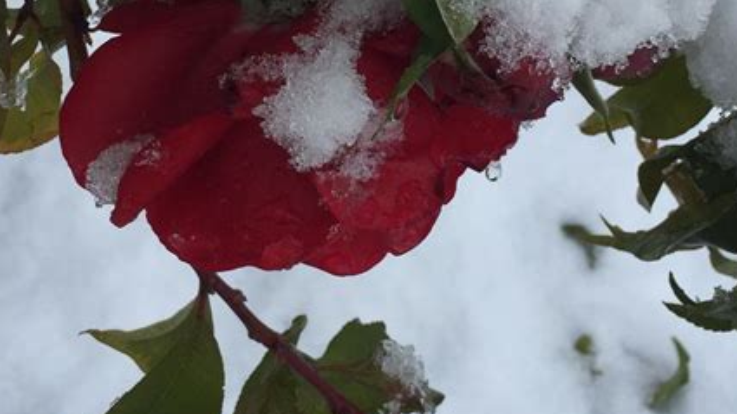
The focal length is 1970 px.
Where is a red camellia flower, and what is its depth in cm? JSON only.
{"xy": [228, 155], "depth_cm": 32.6}
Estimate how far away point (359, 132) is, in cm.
32.0
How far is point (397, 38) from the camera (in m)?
0.327
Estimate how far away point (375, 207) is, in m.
0.318
